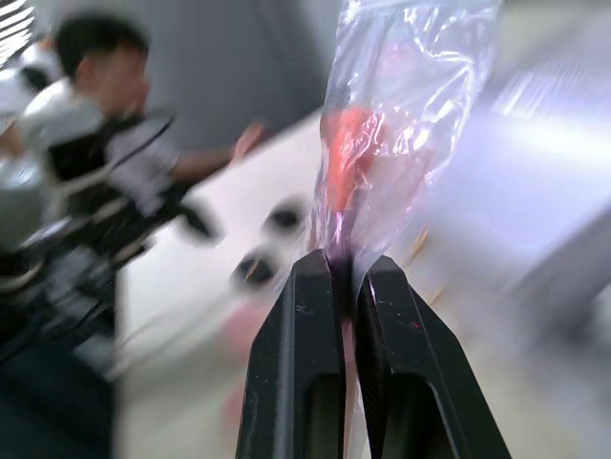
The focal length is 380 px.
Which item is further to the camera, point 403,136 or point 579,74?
point 579,74

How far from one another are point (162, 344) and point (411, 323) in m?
0.423

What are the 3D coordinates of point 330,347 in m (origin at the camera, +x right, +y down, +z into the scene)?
(0.004, 0.020, 0.060)

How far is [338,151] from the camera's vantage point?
97mm

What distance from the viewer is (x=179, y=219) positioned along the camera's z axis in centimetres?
31.9

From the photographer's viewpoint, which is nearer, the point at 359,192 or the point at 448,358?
the point at 448,358

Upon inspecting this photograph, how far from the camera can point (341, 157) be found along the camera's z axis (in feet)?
0.316

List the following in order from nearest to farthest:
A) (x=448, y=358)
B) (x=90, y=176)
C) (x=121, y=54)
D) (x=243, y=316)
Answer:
(x=448, y=358)
(x=90, y=176)
(x=243, y=316)
(x=121, y=54)

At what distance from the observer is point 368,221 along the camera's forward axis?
0.088 m

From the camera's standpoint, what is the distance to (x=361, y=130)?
3.75 inches

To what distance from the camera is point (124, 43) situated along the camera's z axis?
0.881 meters

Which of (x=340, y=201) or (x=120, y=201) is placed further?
(x=120, y=201)

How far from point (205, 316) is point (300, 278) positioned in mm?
394

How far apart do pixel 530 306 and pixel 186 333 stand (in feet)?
1.169

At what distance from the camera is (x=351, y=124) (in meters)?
0.097

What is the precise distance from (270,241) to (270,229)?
0.020m

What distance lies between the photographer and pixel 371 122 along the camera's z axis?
3.75 inches

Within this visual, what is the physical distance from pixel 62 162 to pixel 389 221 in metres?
0.254

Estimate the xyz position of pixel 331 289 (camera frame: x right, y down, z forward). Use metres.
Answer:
(0.005, 0.012, 0.071)

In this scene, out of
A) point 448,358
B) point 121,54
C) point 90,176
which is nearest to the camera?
point 448,358

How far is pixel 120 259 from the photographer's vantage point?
0.973 ft

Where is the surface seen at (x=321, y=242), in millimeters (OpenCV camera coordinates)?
(4, 5, 97)
